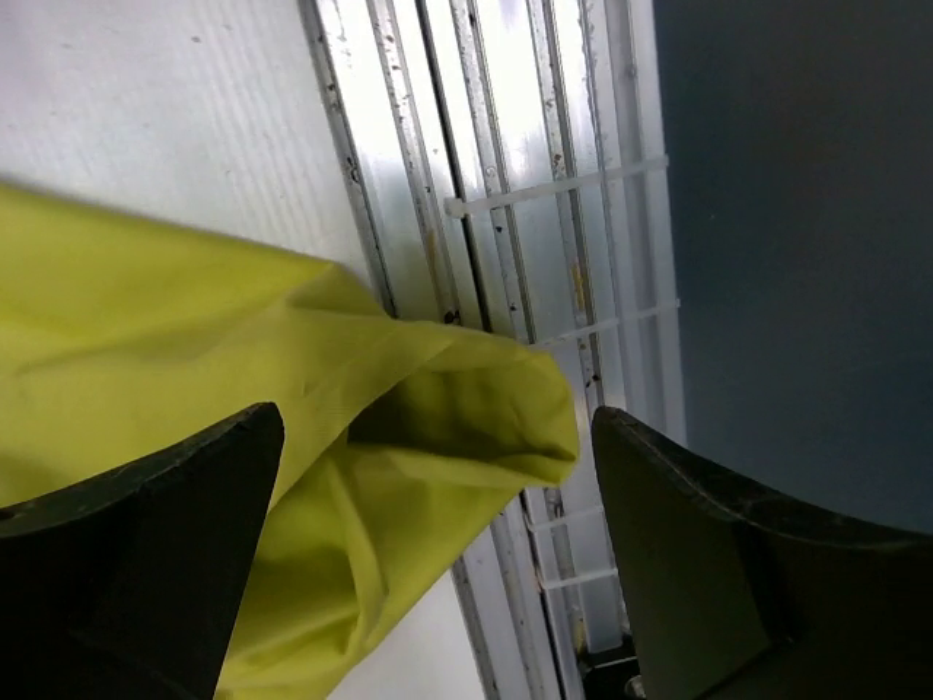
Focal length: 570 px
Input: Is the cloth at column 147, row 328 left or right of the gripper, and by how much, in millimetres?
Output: left: 128 mm
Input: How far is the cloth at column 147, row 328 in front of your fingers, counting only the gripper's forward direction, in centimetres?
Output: 8.2 cm
